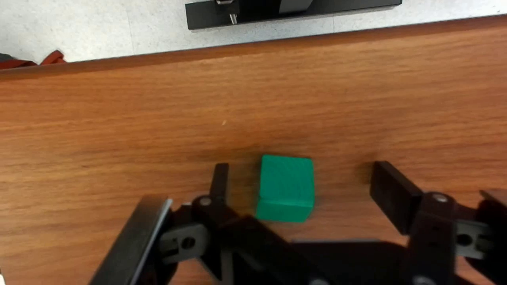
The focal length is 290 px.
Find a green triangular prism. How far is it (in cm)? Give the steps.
Pixel: (286, 186)
Opposite edges: (284, 221), (289, 157)
Apparent size = √((289 − 284)² + (221 − 157)²) = 64 px
Actual size ≈ 3.5 cm
Distance = focal length × actual size / apparent size = 290 × 3.5 / 64 = 15.9 cm
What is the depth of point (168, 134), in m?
0.164
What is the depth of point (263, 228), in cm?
9.3
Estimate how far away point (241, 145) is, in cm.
16.3
